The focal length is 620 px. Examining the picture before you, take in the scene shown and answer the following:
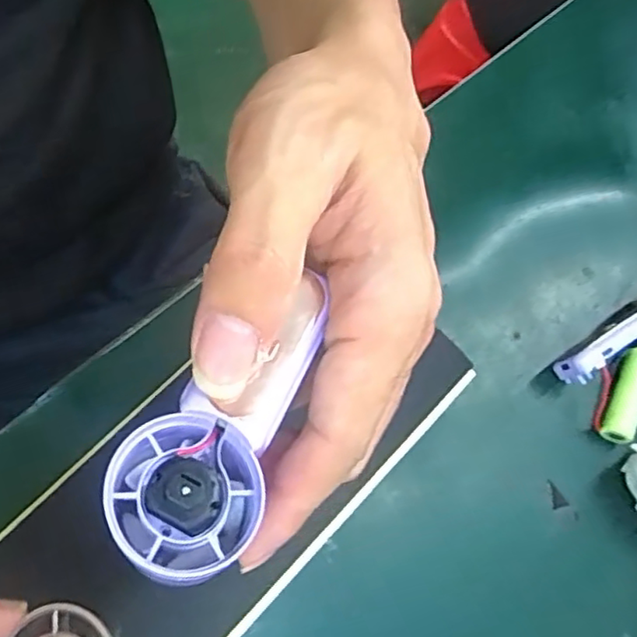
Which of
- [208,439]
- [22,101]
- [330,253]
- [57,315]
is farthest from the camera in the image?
[57,315]

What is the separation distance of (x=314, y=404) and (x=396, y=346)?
2.7 centimetres

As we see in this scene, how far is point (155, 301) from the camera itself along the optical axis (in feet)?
1.584

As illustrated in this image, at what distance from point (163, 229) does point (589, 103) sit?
0.299 m

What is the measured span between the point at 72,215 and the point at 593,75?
36.3 cm

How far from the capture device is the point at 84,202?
41.3 cm

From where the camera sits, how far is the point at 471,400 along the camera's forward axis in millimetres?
358

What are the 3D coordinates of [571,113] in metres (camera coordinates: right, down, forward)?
(0.151, -0.129, 0.433)

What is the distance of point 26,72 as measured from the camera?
0.314 m

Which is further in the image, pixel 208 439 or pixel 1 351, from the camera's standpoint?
pixel 1 351

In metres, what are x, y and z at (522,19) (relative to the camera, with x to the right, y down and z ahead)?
(0.219, -0.340, 0.776)

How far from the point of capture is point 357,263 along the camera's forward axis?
175 millimetres

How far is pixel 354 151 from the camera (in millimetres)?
175

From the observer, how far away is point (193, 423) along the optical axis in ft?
0.530

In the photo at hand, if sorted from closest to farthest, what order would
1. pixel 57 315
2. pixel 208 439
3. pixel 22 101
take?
pixel 208 439 → pixel 22 101 → pixel 57 315

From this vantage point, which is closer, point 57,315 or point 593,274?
point 593,274

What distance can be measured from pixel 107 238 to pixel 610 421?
0.335 metres

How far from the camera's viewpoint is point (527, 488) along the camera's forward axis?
33.9cm

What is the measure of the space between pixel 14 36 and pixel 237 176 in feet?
0.682

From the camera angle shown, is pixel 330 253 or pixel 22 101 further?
pixel 22 101

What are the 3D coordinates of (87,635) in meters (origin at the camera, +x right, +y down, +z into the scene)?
(-0.062, 0.085, 0.155)

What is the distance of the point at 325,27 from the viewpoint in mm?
220

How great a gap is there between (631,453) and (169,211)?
343 millimetres
